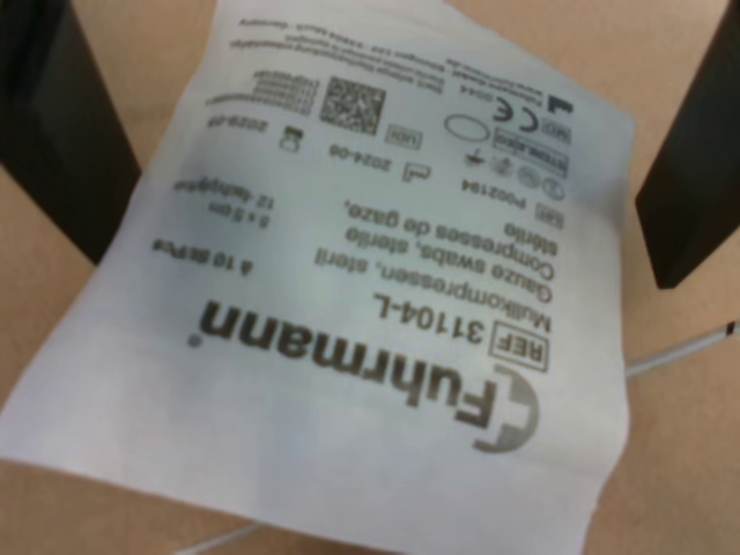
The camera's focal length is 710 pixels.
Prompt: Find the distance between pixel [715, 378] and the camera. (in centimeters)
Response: approx. 12.7 cm

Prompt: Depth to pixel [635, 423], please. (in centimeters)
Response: approx. 11.9 cm

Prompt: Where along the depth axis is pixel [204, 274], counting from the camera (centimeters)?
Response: approx. 8.5 cm

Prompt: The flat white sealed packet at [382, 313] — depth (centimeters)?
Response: approx. 8.3 cm

